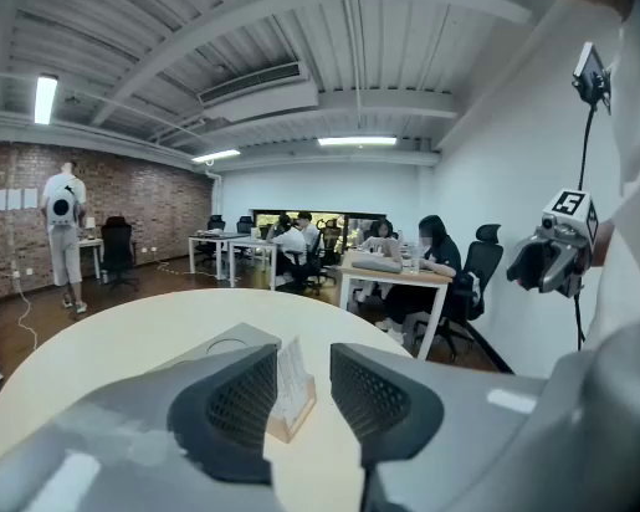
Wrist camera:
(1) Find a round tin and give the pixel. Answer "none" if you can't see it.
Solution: none
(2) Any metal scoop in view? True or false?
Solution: False.
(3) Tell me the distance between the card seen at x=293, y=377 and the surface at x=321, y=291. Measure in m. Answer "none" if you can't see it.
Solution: 2.62 m.
